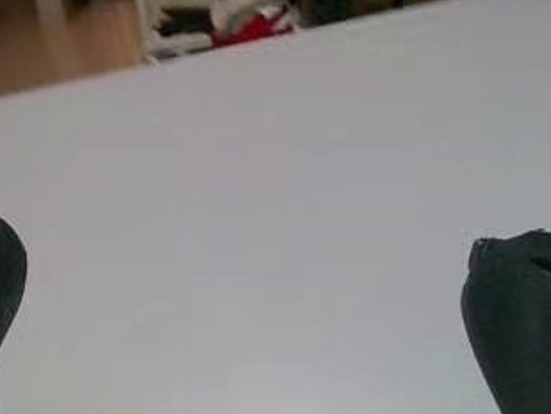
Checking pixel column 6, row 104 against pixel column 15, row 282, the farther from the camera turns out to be pixel column 6, row 104.
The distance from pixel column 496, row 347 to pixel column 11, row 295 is 6 cm.
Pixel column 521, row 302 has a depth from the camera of 9 cm.
